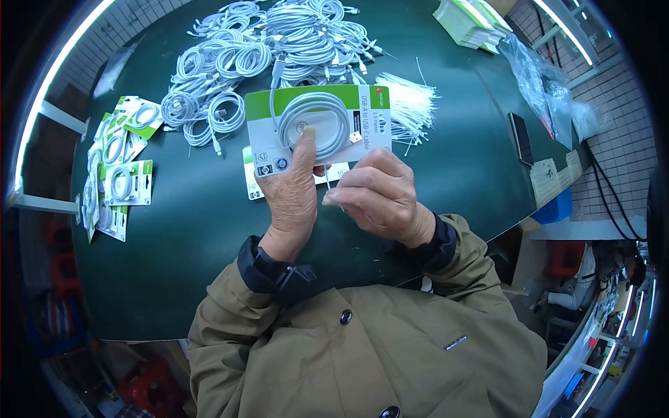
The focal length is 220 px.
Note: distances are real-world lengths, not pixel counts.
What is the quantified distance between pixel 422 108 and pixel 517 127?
0.356m

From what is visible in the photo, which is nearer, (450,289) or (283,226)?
(283,226)

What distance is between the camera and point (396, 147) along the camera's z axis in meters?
0.390

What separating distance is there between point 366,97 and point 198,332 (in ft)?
1.294

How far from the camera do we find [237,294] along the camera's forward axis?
259mm

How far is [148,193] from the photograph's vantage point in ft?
1.097

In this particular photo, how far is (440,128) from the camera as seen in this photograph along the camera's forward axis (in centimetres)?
39.7

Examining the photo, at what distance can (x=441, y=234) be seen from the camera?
0.282 m

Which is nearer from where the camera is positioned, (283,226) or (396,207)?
(396,207)

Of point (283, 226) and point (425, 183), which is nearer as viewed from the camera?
point (283, 226)

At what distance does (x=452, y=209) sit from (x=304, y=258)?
30.6 cm

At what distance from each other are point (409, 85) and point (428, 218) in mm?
316

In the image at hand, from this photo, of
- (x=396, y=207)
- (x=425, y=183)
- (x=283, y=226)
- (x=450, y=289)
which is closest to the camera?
(x=396, y=207)

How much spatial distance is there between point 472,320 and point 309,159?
0.293m

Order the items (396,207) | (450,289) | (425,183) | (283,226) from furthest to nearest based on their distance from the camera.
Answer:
(425,183), (450,289), (283,226), (396,207)

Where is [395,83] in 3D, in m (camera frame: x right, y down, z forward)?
(0.132, -0.291, 0.384)

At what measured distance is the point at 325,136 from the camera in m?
0.244

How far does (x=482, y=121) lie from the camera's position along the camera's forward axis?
1.340 feet

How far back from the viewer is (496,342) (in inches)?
6.72

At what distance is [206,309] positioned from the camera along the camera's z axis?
0.259m

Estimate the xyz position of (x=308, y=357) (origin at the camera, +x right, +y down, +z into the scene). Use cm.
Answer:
(-2.9, 15.8, 21.0)

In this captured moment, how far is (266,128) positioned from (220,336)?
0.285 meters

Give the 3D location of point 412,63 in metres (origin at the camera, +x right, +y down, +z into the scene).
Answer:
(0.194, -0.384, 0.403)
